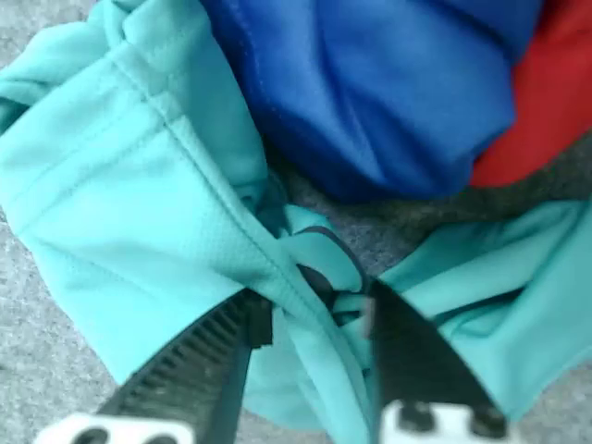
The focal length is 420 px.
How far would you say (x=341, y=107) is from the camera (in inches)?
4.43

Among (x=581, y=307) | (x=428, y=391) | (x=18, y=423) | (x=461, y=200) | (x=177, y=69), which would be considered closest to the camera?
(x=428, y=391)

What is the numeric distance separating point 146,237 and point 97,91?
0.037 meters

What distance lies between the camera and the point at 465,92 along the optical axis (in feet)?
0.284

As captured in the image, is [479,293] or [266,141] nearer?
[479,293]

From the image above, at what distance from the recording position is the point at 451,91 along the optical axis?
0.284ft

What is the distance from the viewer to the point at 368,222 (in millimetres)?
166

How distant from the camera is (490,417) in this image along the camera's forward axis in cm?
7.6

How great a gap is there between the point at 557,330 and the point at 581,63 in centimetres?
7.9

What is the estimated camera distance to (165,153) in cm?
10.1

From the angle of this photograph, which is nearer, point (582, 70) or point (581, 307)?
point (582, 70)

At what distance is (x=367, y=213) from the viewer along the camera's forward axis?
0.541 feet

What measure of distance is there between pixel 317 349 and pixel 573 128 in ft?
0.314

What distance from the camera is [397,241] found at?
166 mm

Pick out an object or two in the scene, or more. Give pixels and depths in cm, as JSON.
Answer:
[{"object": "blue shirt", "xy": [369, 82], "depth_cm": 9.5}, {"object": "teal shirt", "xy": [138, 203], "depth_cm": 10.5}, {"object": "red shirt", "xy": [540, 101], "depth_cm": 10.4}]

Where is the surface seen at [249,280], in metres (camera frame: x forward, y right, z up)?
(0.110, -0.012, -0.015)

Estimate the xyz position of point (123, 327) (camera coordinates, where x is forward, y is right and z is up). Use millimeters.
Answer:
(132, -54, -33)

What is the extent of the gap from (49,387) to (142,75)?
0.186 meters
